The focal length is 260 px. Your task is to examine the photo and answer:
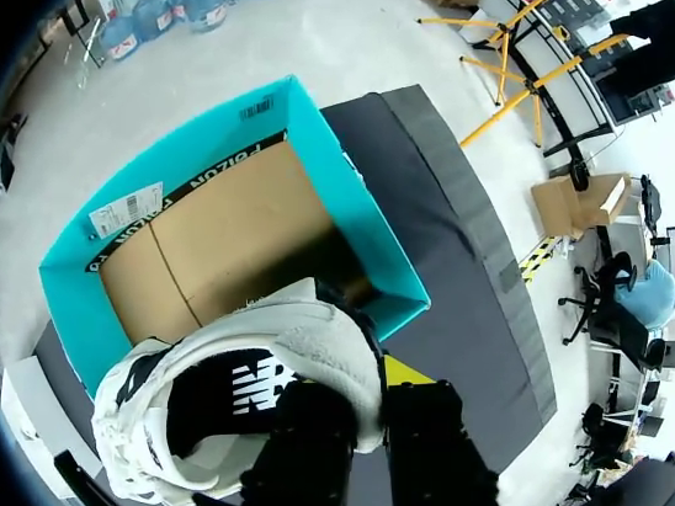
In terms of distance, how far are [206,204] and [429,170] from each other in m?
0.372

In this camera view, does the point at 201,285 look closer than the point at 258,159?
Yes

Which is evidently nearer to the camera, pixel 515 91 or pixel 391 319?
pixel 391 319

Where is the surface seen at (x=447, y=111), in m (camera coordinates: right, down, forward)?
(0.659, -0.902, 1.339)

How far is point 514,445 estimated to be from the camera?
0.429 metres

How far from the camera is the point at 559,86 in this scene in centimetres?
131.3

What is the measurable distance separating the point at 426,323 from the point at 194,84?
5.319 ft

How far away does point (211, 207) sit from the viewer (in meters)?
0.347

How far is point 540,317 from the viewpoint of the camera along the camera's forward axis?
4.527 feet

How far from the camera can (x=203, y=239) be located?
1.125 ft

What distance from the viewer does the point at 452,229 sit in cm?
42.1

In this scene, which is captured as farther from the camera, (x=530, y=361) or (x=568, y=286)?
(x=568, y=286)

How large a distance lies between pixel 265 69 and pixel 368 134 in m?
1.229

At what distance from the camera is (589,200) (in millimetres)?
1172

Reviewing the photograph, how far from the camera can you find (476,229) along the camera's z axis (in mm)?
432

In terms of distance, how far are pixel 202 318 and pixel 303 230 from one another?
0.652 feet

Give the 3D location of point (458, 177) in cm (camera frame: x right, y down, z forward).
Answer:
(22.4, -14.4, 43.3)

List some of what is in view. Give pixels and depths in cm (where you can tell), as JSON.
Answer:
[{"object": "white shoe", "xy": [243, 390]}, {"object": "teal shoebox", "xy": [383, 249], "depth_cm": 26.7}]
